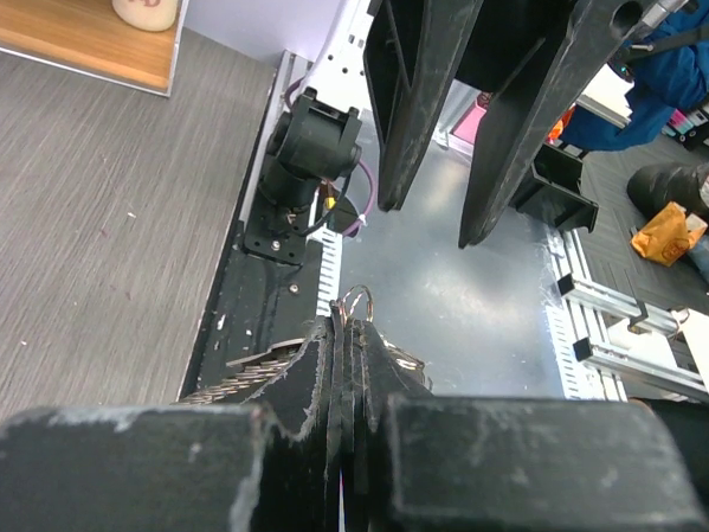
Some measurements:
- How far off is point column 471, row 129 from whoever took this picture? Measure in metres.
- Close to 0.83m.
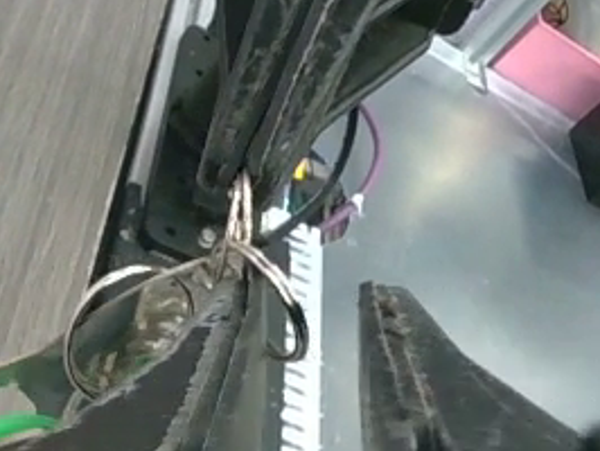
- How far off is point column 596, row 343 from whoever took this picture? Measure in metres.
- Close to 0.68m.
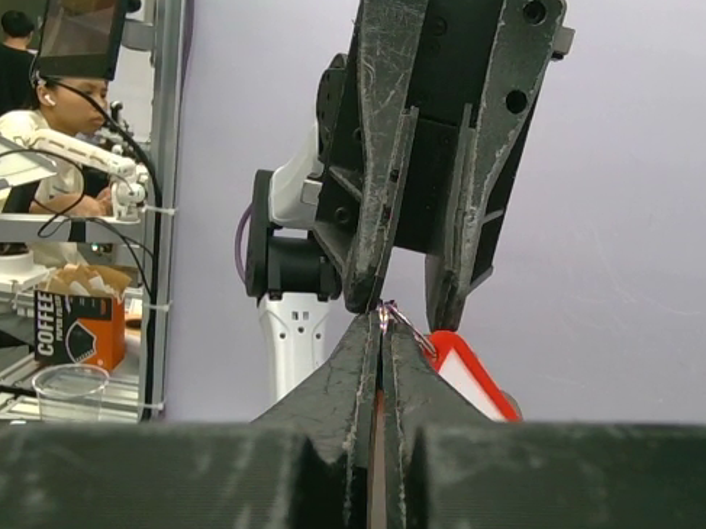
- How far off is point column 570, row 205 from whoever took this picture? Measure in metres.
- Close to 0.72m.
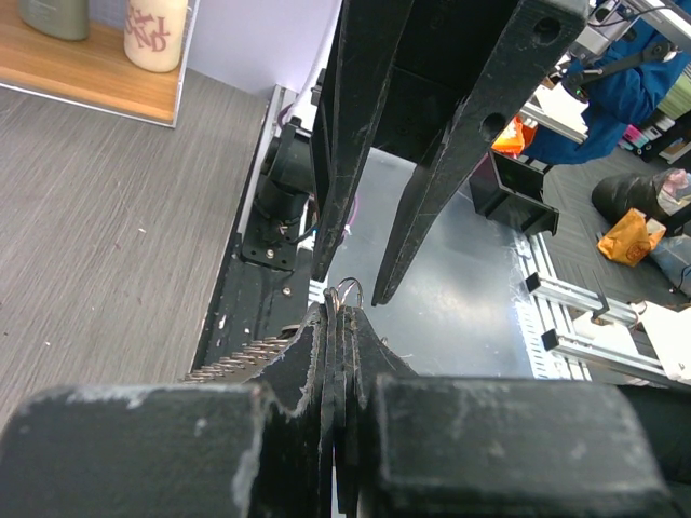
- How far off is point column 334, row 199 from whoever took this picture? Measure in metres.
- Close to 0.16m.
